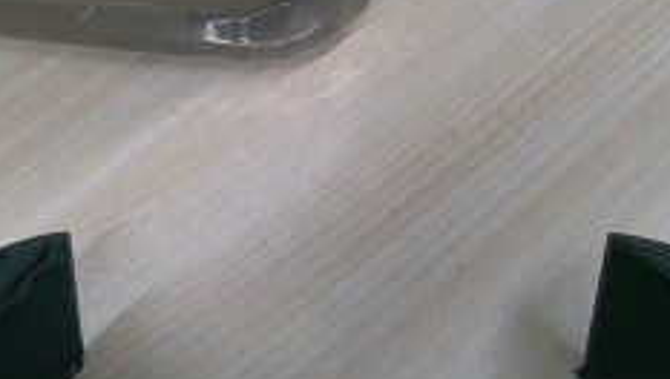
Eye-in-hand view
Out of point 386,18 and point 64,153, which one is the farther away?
Point 386,18 is deeper.

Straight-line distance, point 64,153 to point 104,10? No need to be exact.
Roughly 38 mm in a straight line.

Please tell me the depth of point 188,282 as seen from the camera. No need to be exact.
105 mm, roughly.

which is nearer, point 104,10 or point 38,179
point 38,179

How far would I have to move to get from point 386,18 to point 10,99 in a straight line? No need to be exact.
The distance is about 82 mm.

